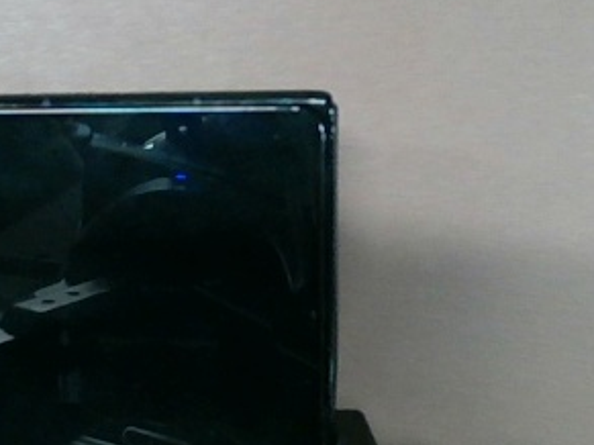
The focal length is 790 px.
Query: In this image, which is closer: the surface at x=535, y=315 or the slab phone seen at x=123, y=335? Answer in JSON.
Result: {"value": "slab phone seen at x=123, y=335"}
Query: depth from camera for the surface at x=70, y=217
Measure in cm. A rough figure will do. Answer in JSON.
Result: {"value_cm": 13}
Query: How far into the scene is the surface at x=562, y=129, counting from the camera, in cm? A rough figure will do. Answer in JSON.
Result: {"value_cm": 18}
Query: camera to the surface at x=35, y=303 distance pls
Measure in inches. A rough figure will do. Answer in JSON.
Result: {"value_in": 5}
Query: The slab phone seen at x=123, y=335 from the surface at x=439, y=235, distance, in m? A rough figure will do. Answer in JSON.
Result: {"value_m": 0.08}
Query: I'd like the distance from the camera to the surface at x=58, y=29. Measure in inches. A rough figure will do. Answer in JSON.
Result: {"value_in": 6}
